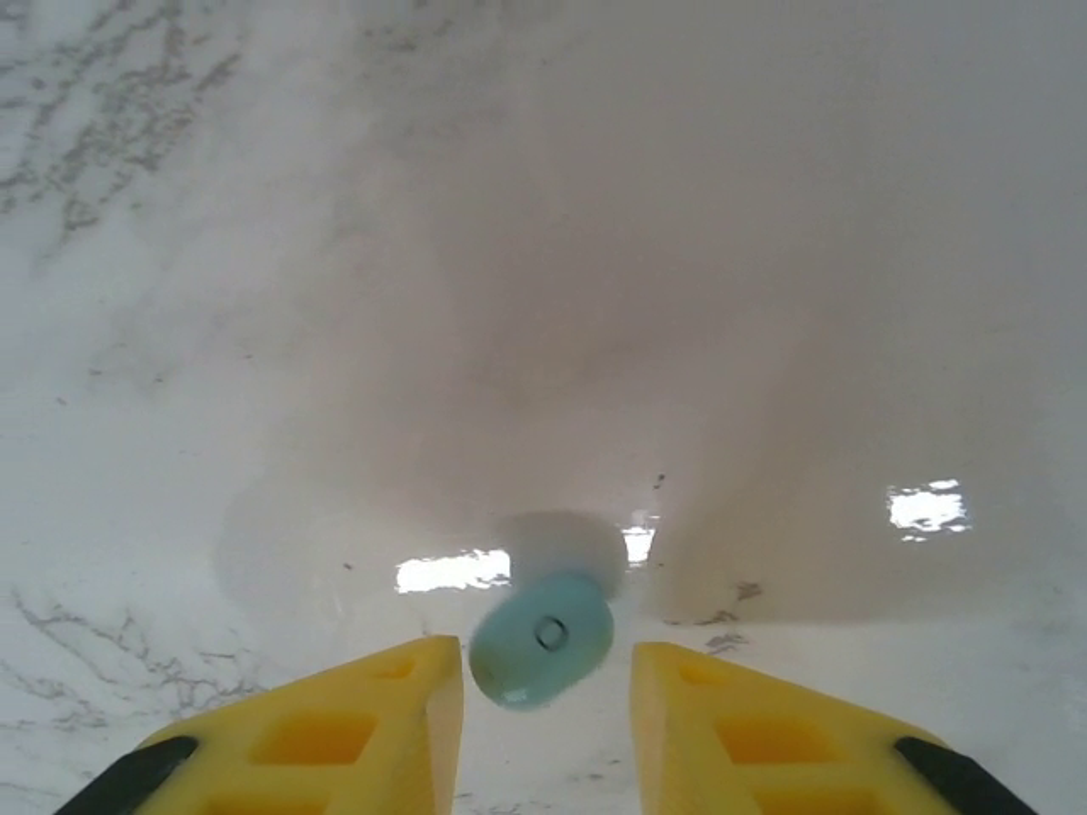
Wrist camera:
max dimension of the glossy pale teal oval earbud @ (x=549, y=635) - 2 centimetres
